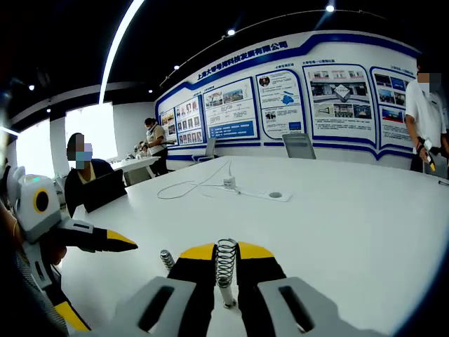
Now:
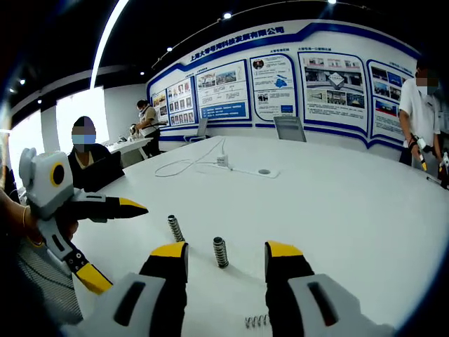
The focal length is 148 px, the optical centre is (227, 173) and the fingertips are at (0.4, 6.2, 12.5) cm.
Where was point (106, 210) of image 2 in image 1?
[93, 242]
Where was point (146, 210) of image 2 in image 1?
[135, 245]
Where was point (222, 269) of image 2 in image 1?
[229, 309]
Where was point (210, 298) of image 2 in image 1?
out of view
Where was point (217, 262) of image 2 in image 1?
[223, 301]
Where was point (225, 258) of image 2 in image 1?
[231, 297]
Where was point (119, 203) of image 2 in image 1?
[107, 236]
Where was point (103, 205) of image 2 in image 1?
[90, 236]
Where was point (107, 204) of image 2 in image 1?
[94, 236]
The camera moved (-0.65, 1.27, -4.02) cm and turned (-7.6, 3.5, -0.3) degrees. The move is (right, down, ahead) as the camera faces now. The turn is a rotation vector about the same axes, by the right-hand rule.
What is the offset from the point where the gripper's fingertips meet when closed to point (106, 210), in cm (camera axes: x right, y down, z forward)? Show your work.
In image 1: (93, 242)
Lens distortion: too large to triangulate
Depth by eye: about 14.8 cm
Right of the camera: about -16.7 cm
Down from the camera: about 5.0 cm
From the fingertips = (right, down, depth) - fingertips = (-16.7, 5.0, 14.8) - (0.4, 6.2, 12.5) = (-17.1, -1.2, 2.3) cm
Would the fingertips close on that exact spot? no
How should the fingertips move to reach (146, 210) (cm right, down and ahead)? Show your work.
In image 1: (135, 245)
Lens distortion: too large to triangulate
Depth by eye: about 19.6 cm
Right of the camera: about -12.3 cm
Down from the camera: about 5.5 cm
From the fingertips = (right, down, depth) - fingertips = (-12.3, 5.5, 19.6) - (0.4, 6.2, 12.5) = (-12.7, -0.7, 7.1) cm
Would the fingertips close on that exact spot? no
